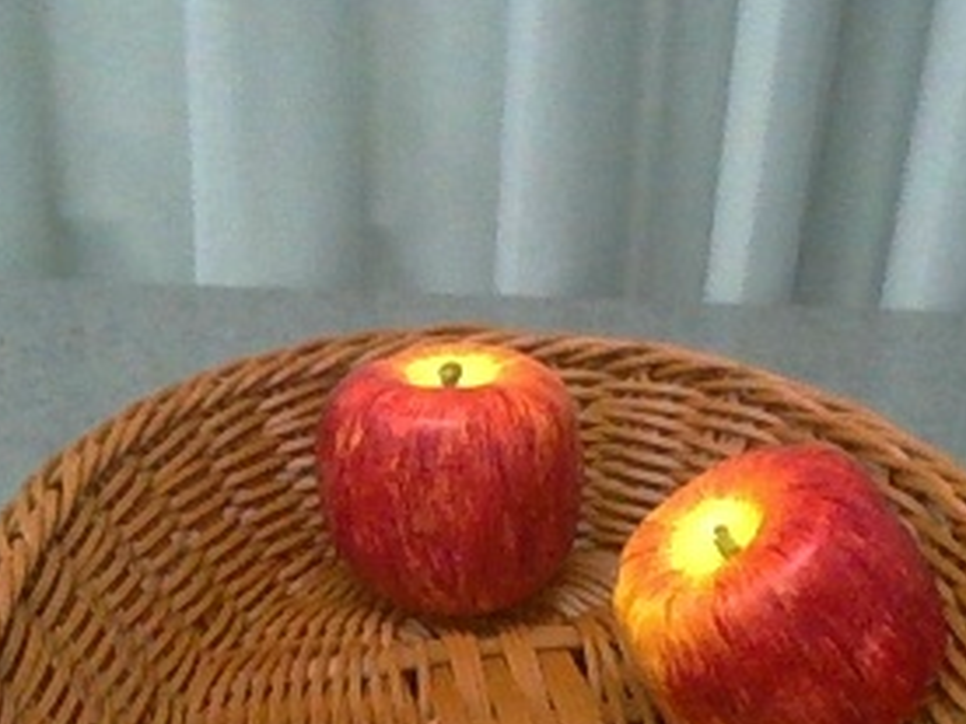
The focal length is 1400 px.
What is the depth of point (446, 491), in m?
0.34
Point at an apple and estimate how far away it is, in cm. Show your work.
Pixel: (778, 610)
Endpoints: (648, 693), (912, 535)
Size in pixels = √((912 − 648)² + (693 − 535)²) = 308 px
Actual size ≈ 6.5 cm
Depth = focal length × actual size / size in pixels = 1400 × 6.5 / 308 = 29.5 cm
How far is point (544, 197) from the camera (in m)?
0.64
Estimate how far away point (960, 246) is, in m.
0.64
